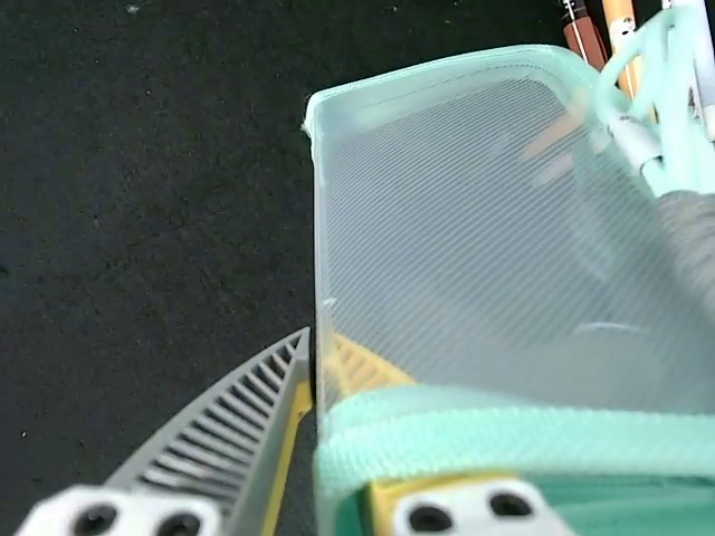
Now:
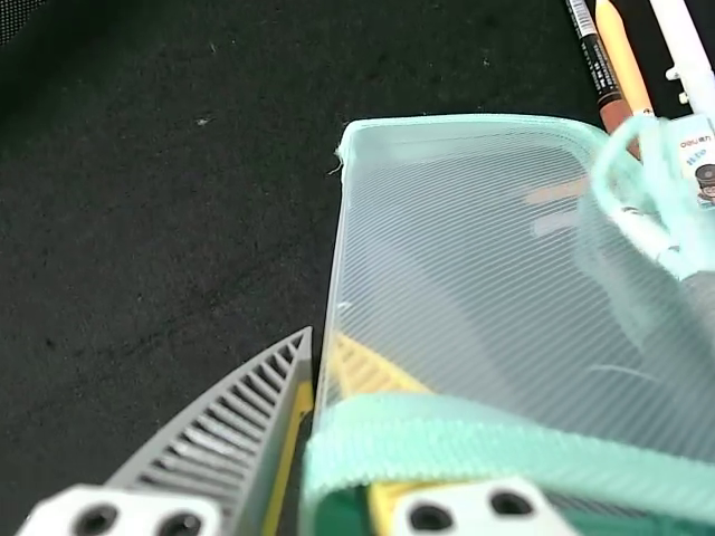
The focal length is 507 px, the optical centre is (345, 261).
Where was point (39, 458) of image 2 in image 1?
[20, 381]
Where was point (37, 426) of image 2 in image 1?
[10, 351]
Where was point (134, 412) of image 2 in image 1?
[113, 334]
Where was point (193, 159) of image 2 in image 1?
[129, 57]
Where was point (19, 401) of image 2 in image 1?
out of view
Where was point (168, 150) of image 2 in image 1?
[95, 45]
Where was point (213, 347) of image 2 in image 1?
[186, 269]
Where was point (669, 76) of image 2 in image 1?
out of view
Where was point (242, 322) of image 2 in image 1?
[214, 243]
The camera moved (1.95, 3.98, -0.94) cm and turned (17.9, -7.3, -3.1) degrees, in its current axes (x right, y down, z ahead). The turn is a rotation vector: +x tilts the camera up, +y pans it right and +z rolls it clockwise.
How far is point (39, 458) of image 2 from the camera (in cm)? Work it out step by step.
Match in image 1: (20, 381)
Lens distortion: small
With the camera's turn undone = (20, 381) rotated by (-17.9, 7.3, 3.1) degrees = (61, 533)
Disparity in y = 533 − 458 = 75 px
Pixels from centre = 533 − 261 = 272 px
Depth = (focal length × move down − pixels from centre × move ahead) / disparity = (507 × 3.98 − 272 × (-0.94)) / 75 = (2017.86 − (-255.68)) / 75 = 2273.54 / 75 = 30.3 cm
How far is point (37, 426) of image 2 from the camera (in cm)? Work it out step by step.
Match in image 1: (10, 351)
Lens distortion: small
With the camera's turn undone = (10, 351) rotated by (-17.9, 7.3, 3.1) degrees = (59, 498)
Disparity in y = 498 − 426 = 72 px
Pixels from centre = 498 − 261 = 237 px
Depth = (focal length × move down − pixels from centre × move ahead) / disparity = (507 × 3.98 − 237 × (-0.94)) / 72 = (2017.86 − (-222.78)) / 72 = 2240.64 / 72 = 31.1 cm
